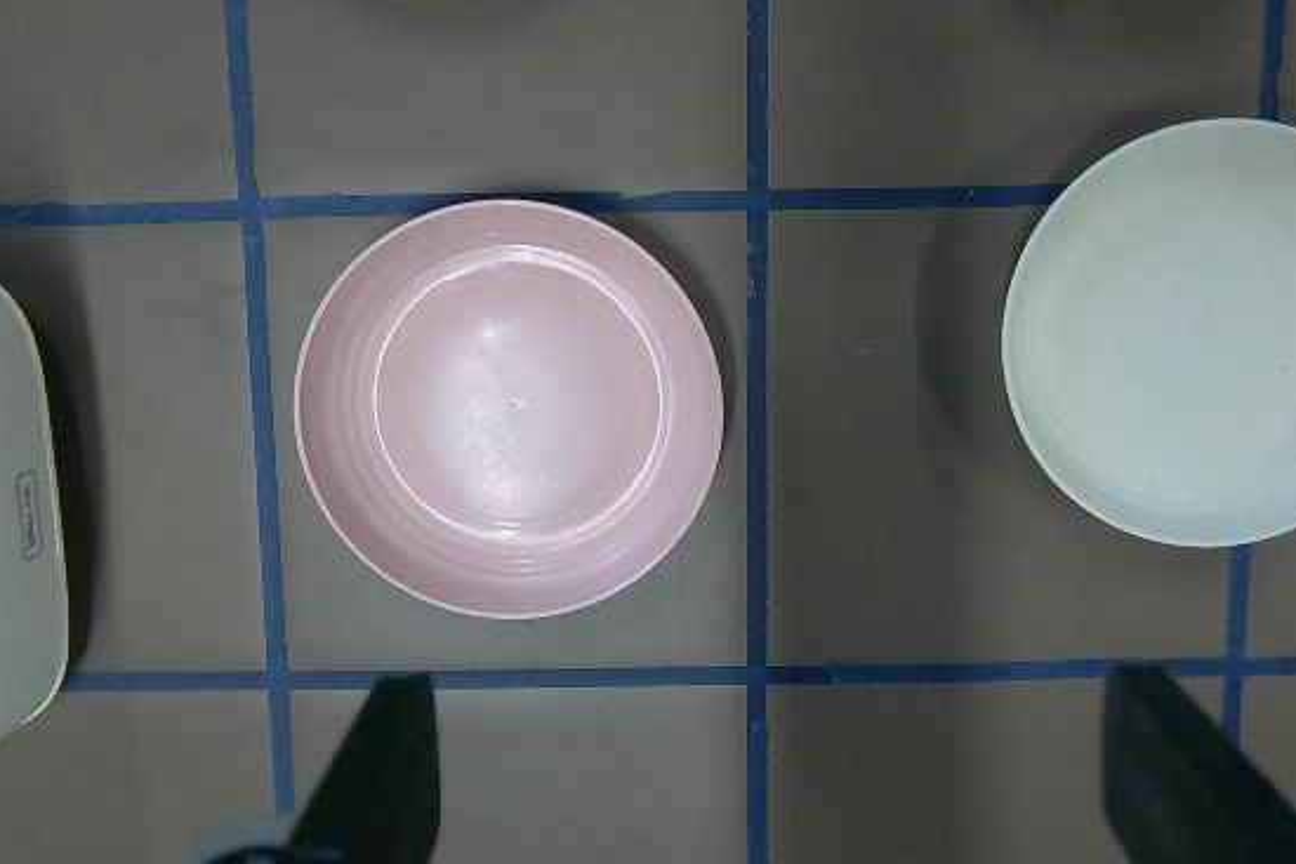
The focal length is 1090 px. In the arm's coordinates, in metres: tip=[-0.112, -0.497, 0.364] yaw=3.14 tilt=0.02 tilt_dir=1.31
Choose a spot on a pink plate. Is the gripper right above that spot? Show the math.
Pink plate: at (507, 408)
Going straight down, the gripper lands at: (708, 322)
Gap right in the picture ≈ -0.099 m
Gap up in the picture ≈ -0.041 m
Picture right, in the arm's axes = (cos(yaw), sin(yaw)) = (cos(3.14), sin(3.14)) = (-1.000, 0.002)
Picture up, in the arm's axes = (-sin(yaw), cos(yaw)) = (-0.002, -1.000)
Move = gap right * picture right + gap up * picture up = -0.099 * (-1.000, 0.002) + (-0.041) * (-0.002, -1.000) = (0.099, 0.041) m
Goal = tip + move = (-0.112, -0.497) + (0.099, 0.041) = (-0.013, -0.456) m
Length of the move = sqrt(0.099^2 + 0.041^2) = 0.107 m
Lined up (within 0.02 m)? 0.107 >= 0.02, so no
